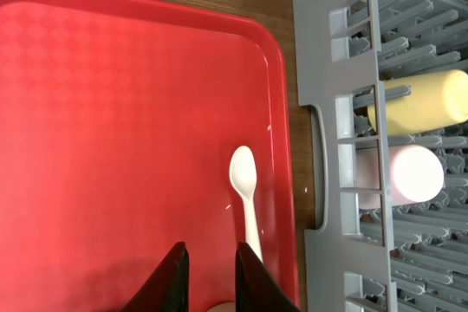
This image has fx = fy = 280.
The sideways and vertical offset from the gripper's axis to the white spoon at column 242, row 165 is 2.9 centimeters right and 6.5 centimeters down.
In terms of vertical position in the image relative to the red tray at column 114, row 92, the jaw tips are further down.
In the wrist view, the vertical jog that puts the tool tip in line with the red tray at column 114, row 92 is 1.2 centimeters up.
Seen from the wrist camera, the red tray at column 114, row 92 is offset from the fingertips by 9.1 centimeters left.
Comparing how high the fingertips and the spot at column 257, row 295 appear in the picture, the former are higher.
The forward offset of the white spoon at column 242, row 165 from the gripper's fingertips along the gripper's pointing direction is 19.0 centimeters.
